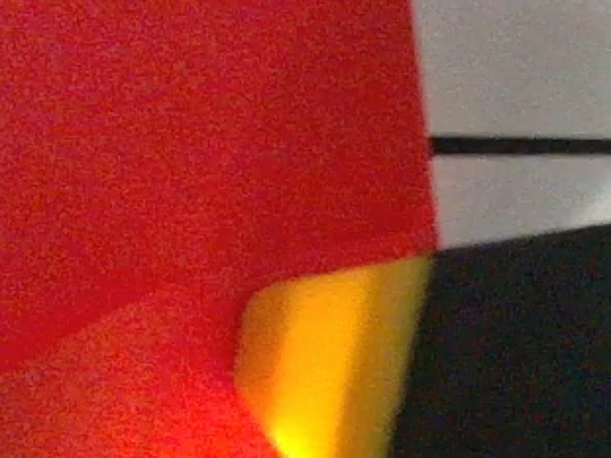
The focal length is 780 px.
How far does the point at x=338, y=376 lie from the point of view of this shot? 9.3 centimetres, roughly.
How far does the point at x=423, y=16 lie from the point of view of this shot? 13.8 centimetres, roughly.
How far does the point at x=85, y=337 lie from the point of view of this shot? 10.8 centimetres, roughly.
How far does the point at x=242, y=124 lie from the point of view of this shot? 12.0 centimetres, roughly.
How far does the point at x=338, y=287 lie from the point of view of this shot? 9.7 centimetres, roughly.
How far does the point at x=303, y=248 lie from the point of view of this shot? 12.7 centimetres, roughly.
